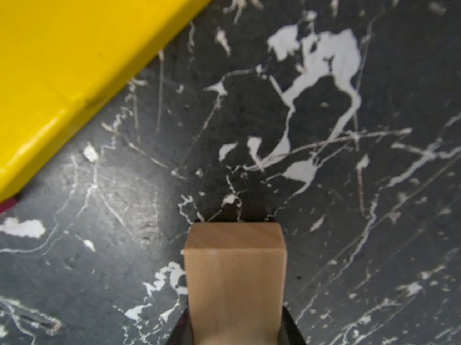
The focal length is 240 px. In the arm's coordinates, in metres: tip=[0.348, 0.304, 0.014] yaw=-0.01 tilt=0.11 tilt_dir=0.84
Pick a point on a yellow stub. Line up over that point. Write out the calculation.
Yellow stub: at (27, 42)
Spot straight below the gripper: (239, 320)
Error right in the image ~ -0.042 m
Error up in the image ~ 0.089 m
Image right, in the arm's axes = (cos(yaw), sin(yaw)) = (cos(-0.01), sin(-0.01)) = (1.000, -0.010)
Image up, in the arm's axes = (-sin(yaw), cos(yaw)) = (0.010, 1.000)
Move = error right * image right + error up * image up = -0.042 * (1.000, -0.010) + 0.089 * (0.010, 1.000) = (-0.041, 0.089) m
New position = tip + move = (0.348, 0.304) + (-0.041, 0.089) = (0.307, 0.393) m
Length of the move = sqrt((-0.041)**2 + 0.089**2) = 0.098 m
Lined up already (within 0.02 m)? 0.098 >= 0.02, so no
